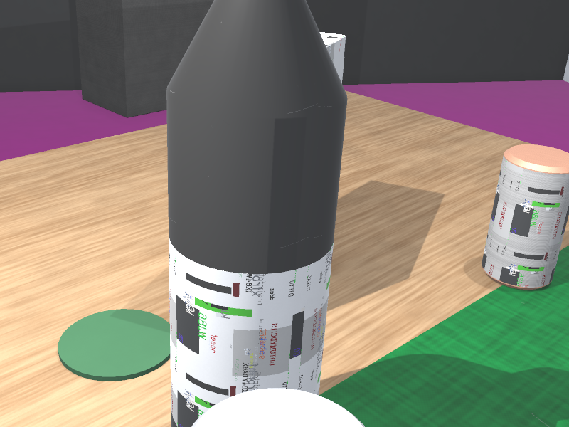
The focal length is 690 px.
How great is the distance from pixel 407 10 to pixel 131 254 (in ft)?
11.129

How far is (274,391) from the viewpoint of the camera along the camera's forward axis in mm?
264

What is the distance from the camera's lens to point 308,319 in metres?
0.358

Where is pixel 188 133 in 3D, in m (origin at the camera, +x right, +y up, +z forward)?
(-0.043, 0.036, 0.313)

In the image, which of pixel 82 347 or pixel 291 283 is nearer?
pixel 291 283

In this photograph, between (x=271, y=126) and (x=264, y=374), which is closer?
(x=271, y=126)

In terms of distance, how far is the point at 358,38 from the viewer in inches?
147.18

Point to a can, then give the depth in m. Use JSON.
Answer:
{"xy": [528, 217], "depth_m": 0.610}

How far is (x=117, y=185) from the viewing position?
81.2cm

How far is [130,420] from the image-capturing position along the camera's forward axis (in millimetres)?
458

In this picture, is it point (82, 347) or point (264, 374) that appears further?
point (82, 347)

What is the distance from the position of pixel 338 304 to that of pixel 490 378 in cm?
14.3

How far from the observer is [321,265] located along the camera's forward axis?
1.151 feet

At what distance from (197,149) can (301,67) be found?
0.194 ft

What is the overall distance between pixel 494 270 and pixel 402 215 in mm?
157

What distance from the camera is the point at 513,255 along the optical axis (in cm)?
62.8

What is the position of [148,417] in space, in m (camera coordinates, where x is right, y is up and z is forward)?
(-0.091, -0.136, 0.462)

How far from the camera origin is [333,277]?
2.114 feet
